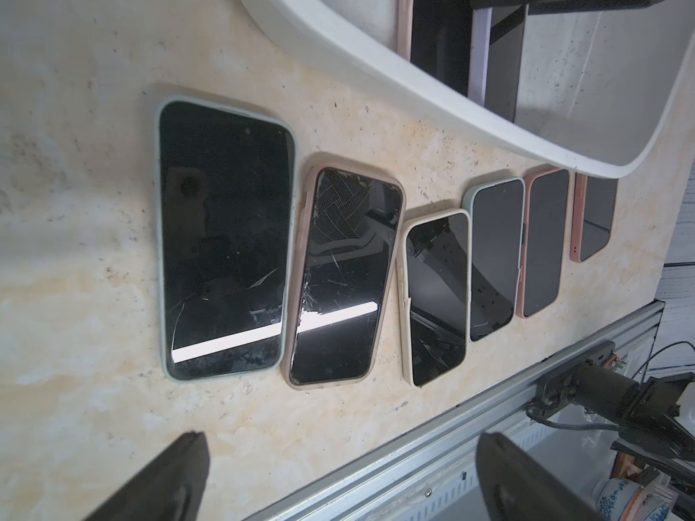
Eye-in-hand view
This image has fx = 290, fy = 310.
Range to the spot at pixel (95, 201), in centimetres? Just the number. 13.9
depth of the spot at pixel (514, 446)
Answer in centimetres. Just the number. 7.9
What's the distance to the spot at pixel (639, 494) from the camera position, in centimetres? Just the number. 58.2
